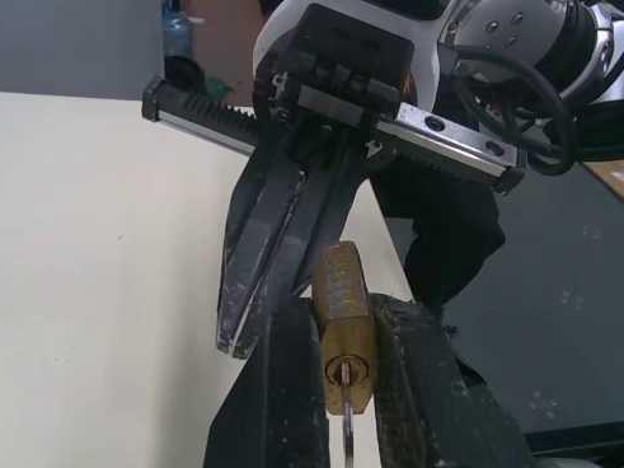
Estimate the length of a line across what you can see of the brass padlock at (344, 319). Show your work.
Actual span ≈ 3.4 cm
Edges: (335, 245), (356, 414)
Span in the image = sqrt((356 - 335)^2 + (414 - 245)^2) = 170 px
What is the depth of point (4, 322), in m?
0.28
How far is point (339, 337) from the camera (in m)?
0.09
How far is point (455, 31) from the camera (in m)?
0.24
